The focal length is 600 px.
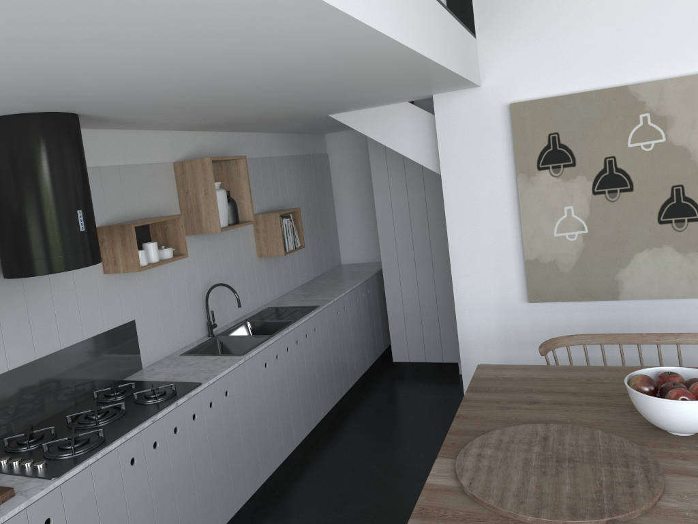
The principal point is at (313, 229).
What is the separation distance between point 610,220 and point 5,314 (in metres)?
3.22

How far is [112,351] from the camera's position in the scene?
3.31 meters

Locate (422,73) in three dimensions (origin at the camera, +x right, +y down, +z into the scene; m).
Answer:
(0.50, -0.73, 2.81)

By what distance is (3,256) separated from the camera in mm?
2572

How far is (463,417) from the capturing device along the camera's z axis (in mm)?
2324

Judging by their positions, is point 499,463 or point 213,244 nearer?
point 499,463

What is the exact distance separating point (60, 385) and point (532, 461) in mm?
2219

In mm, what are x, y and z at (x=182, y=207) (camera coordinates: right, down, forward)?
(-867, -144, 3959)

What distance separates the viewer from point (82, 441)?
8.20ft

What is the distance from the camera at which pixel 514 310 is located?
12.5 ft

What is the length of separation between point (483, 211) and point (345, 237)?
8.99 ft

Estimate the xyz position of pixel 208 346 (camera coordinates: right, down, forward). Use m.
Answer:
(-0.69, 0.77, 3.94)

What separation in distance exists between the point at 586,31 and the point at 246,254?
2.77 metres

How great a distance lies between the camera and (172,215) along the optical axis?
3.50 m

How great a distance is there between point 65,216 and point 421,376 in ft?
12.0

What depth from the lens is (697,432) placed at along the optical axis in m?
1.92

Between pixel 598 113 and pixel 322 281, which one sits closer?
pixel 598 113

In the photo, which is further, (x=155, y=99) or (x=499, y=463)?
(x=155, y=99)

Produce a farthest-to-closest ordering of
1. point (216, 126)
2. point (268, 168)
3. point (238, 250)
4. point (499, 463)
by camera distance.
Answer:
point (268, 168), point (238, 250), point (216, 126), point (499, 463)

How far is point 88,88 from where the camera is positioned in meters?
2.12

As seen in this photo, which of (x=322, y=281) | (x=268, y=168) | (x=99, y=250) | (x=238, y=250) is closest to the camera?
(x=99, y=250)

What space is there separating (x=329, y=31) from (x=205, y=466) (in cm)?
229

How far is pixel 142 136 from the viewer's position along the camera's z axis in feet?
12.1
